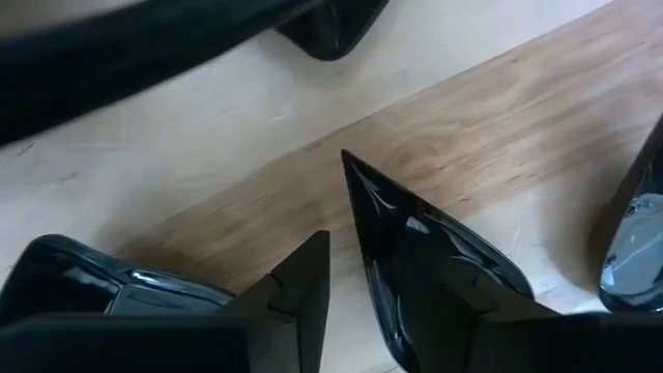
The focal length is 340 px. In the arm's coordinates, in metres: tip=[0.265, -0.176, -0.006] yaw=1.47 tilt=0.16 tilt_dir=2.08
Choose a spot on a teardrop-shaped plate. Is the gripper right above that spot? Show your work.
Teardrop-shaped plate: pixel (415, 241)
Spot straight below the gripper: (364, 249)
Gap right in the picture ≈ 0.012 m
Gap up in the picture ≈ 0.007 m
Picture right, in the arm's axes = (cos(yaw), sin(yaw)) = (cos(1.47), sin(1.47)) = (0.101, 0.995)
Picture up, in the arm's axes = (-sin(yaw), cos(yaw)) = (-0.995, 0.101)
Move = gap right × picture right + gap up × picture up = 0.012 × (0.101, 0.995) + 0.007 × (-0.995, 0.101) = (-0.006, 0.013) m
New position = tip + move = (0.265, -0.176) + (-0.006, 0.013) = (0.259, -0.163) m
Length of the move = √((-0.006)² + 0.013²) = 0.014 m
Lined up (within 0.02 m)? 0.014 < 0.02, so yes
